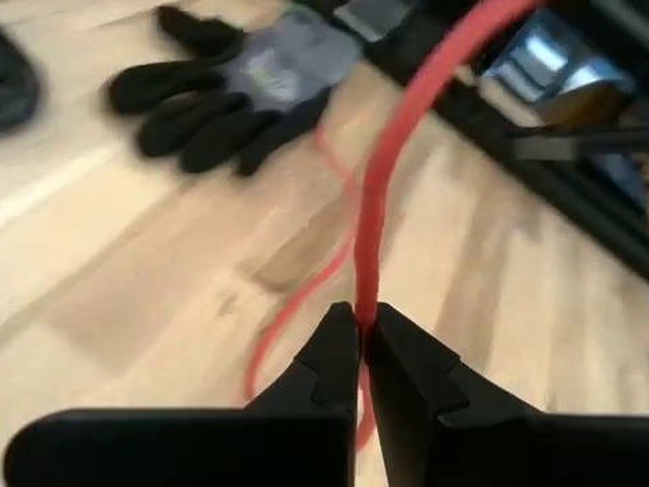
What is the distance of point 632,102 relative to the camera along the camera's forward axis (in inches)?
41.03

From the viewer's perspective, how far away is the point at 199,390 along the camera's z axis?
0.20 meters

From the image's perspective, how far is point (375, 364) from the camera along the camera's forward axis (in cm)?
8.9

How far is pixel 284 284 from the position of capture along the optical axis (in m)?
0.25

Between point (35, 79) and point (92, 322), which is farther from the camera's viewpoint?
point (35, 79)

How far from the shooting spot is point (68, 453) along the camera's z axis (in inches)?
1.38

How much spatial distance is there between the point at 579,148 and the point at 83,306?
1.420ft

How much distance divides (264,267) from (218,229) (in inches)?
1.35

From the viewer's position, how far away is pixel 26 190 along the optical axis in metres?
0.21

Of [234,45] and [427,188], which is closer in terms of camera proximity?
[234,45]

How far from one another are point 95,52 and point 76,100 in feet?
0.17

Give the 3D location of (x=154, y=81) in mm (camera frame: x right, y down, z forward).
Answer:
(-104, -99, 265)

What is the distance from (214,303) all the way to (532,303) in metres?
0.26

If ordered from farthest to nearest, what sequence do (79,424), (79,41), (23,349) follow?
(79,41) > (23,349) > (79,424)

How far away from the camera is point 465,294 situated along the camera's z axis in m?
0.32

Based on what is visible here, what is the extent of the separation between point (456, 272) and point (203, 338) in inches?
7.83

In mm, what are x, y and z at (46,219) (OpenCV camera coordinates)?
(-134, -11, 206)

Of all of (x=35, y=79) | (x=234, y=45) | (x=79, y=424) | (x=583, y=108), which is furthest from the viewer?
(x=583, y=108)

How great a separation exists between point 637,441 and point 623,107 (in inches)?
50.33

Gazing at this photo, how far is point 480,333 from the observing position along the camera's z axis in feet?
1.00

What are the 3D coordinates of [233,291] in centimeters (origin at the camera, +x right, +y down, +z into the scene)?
(-4.9, 2.6, 23.3)

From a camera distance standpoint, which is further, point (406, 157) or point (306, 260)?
point (406, 157)

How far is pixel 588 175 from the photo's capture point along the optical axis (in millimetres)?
492
